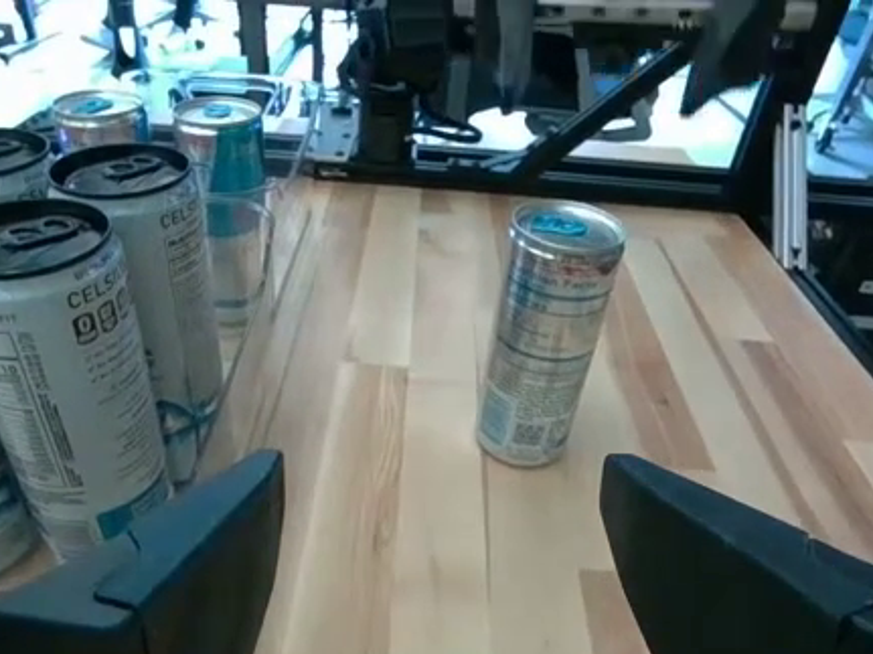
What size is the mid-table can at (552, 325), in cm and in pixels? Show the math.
Actual span ≈ 14.0 cm
Edges: (529, 465), (573, 203)
Apparent span = √((573 - 529)² + (465 - 203)²) = 266 px
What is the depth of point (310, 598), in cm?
29.5
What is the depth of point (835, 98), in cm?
315.8
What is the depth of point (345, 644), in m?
0.278
